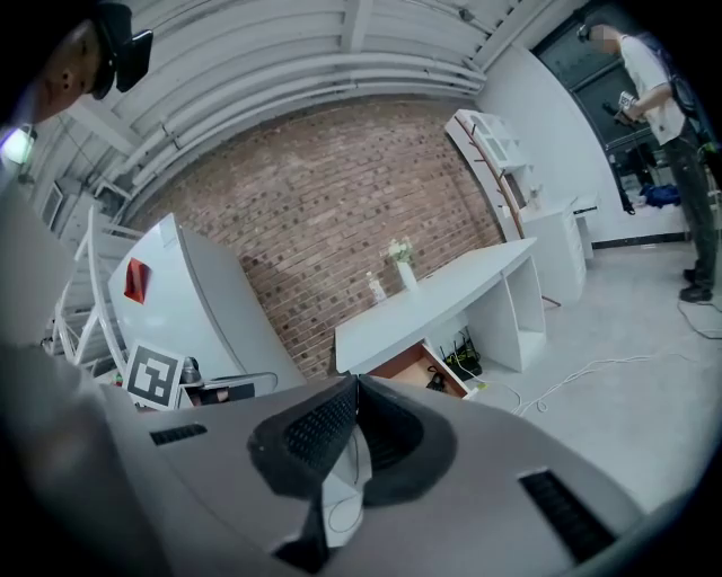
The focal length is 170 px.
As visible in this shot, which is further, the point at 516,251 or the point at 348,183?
the point at 348,183

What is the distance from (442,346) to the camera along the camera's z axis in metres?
1.150

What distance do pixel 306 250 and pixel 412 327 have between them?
0.803 metres

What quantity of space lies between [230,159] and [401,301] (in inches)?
62.87

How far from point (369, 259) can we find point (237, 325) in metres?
0.842

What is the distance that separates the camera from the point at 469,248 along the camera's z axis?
1283mm

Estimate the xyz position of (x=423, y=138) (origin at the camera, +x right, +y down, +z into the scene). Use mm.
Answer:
(576, -1388, 1187)

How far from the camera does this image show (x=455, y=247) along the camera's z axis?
125.2cm

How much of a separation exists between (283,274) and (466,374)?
137.6 cm

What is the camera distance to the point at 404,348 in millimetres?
606

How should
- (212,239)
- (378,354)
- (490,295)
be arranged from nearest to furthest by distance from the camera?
(378,354) < (490,295) < (212,239)

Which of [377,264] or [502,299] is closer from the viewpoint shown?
[502,299]

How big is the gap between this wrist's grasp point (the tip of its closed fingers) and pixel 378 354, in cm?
45.7

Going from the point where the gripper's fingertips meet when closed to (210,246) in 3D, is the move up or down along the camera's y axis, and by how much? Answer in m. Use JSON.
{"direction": "up", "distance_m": 0.257}

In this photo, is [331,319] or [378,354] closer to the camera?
[378,354]

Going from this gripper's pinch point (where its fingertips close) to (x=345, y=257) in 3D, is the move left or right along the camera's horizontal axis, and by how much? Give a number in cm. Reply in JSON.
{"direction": "left", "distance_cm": 8.7}

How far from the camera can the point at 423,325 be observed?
1.808ft

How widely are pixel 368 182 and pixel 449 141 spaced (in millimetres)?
1078

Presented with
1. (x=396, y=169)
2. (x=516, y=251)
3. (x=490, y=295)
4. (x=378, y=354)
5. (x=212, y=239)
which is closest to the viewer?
(x=378, y=354)

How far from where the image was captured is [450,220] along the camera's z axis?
124.2 cm

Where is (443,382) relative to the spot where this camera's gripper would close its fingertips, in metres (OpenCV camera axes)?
(0.321, 0.293, 0.452)

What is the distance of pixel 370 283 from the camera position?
99.9cm

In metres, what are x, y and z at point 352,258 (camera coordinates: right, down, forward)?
(-0.050, -0.210, 1.104)

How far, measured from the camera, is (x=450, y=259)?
4.083 feet

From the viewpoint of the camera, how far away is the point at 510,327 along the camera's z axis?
29.29 inches

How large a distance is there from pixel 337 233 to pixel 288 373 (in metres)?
0.887

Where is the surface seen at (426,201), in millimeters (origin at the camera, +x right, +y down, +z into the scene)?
(524, -703, 1198)
